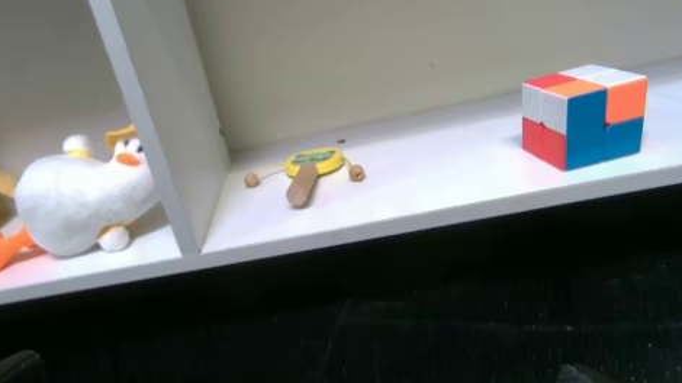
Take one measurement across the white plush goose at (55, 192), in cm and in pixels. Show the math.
Real span ≈ 7.5 cm
Endpoints: (49, 156), (67, 254)
Apparent span = √((67 - 49)² + (254 - 156)²) = 100 px
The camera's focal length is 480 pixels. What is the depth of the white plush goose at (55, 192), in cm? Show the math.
Distance = focal length · real span / apparent span = 480 · 7.5 / 100 = 36.0 cm
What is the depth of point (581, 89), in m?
0.290
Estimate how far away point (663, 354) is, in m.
0.276
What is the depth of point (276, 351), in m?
0.350
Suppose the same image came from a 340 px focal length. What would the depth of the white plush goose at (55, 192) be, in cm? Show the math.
Distance = focal length · real span / apparent span = 340 · 7.5 / 100 = 25.5 cm
